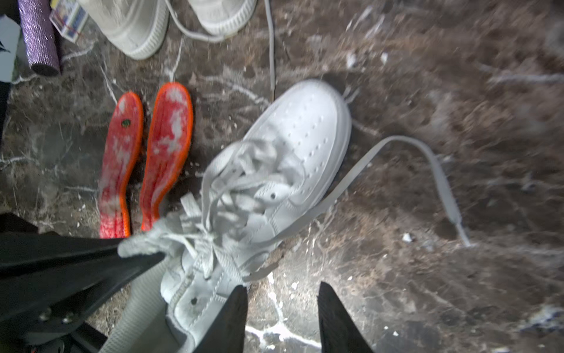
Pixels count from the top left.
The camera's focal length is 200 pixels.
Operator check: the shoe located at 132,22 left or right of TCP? Left, that's it.
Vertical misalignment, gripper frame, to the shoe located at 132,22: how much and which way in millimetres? The shoe located at 132,22 is 144 millimetres up.
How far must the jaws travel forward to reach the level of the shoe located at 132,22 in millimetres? Something like 245 millimetres.
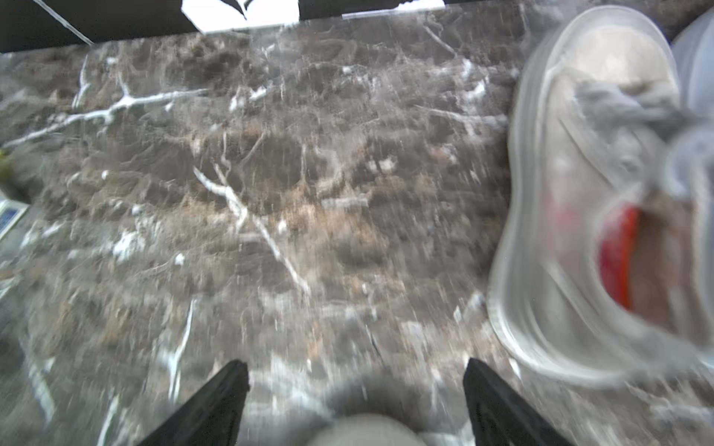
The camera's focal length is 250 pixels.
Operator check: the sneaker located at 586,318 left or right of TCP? Right, that's it.
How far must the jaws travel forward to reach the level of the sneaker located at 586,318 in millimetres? Something like 28 millimetres.
